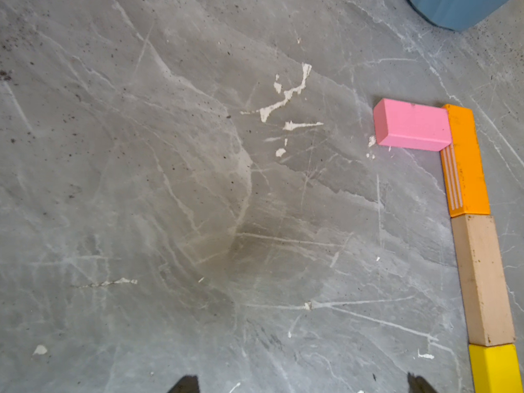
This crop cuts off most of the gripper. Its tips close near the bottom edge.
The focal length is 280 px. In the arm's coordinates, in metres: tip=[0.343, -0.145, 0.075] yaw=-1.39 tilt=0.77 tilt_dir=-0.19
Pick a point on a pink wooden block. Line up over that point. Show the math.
Pink wooden block: at (413, 124)
Where the gripper would land: (257, 357)
Error right in the picture ≈ 0.110 m
Error up in the picture ≈ 0.151 m
Picture right, in the arm's axes = (cos(yaw), sin(yaw)) = (cos(-1.39), sin(-1.39)) = (0.180, -0.984)
Picture up, in the arm's axes = (-sin(yaw), cos(yaw)) = (0.984, 0.180)
Move = error right × picture right + error up × picture up = 0.110 × (0.180, -0.984) + 0.151 × (0.984, 0.180) = (0.168, -0.081) m
New position = tip + move = (0.343, -0.145) + (0.168, -0.081) = (0.511, -0.226) m
Length of the move = √(0.168² + (-0.081)²) = 0.187 m
Lined up to begin with (within 0.02 m)? 0.187 ≥ 0.02, so no
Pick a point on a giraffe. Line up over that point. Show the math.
Giraffe: at (484, 294)
Where the gripper would land: (257, 357)
Error right in the picture ≈ 0.160 m
Error up in the picture ≈ 0.034 m
Picture right, in the arm's axes = (cos(yaw), sin(yaw)) = (cos(-1.39), sin(-1.39)) = (0.180, -0.984)
Picture up, in the arm's axes = (-sin(yaw), cos(yaw)) = (0.984, 0.180)
Move = error right × picture right + error up × picture up = 0.160 × (0.180, -0.984) + 0.034 × (0.984, 0.180) = (0.062, -0.151) m
New position = tip + move = (0.343, -0.145) + (0.062, -0.151) = (0.405, -0.296) m
Length of the move = √(0.062² + (-0.151)²) = 0.163 m
Lined up to begin with (within 0.02 m)? 0.163 ≥ 0.02, so no
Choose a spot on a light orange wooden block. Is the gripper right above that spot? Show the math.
Light orange wooden block: at (466, 160)
Where the gripper would land: (257, 357)
Error right in the picture ≈ 0.160 m
Error up in the picture ≈ 0.131 m
Picture right, in the arm's axes = (cos(yaw), sin(yaw)) = (cos(-1.39), sin(-1.39)) = (0.180, -0.984)
Picture up, in the arm's axes = (-sin(yaw), cos(yaw)) = (0.984, 0.180)
Move = error right × picture right + error up × picture up = 0.160 × (0.180, -0.984) + 0.131 × (0.984, 0.180) = (0.158, -0.134) m
New position = tip + move = (0.343, -0.145) + (0.158, -0.134) = (0.501, -0.279) m
Length of the move = √(0.158² + (-0.134)²) = 0.207 m
Lined up (within 0.02 m)? 0.207 ≥ 0.02, so no
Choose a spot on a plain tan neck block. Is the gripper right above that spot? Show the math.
Plain tan neck block: at (482, 269)
Where the gripper would land: (257, 357)
Error right in the picture ≈ 0.162 m
Error up in the picture ≈ 0.051 m
Picture right, in the arm's axes = (cos(yaw), sin(yaw)) = (cos(-1.39), sin(-1.39)) = (0.180, -0.984)
Picture up, in the arm's axes = (-sin(yaw), cos(yaw)) = (0.984, 0.180)
Move = error right × picture right + error up × picture up = 0.162 × (0.180, -0.984) + 0.051 × (0.984, 0.180) = (0.079, -0.150) m
New position = tip + move = (0.343, -0.145) + (0.079, -0.150) = (0.422, -0.295) m
Length of the move = √(0.079² + (-0.150)²) = 0.170 m
Lined up (within 0.02 m)? 0.170 ≥ 0.02, so no
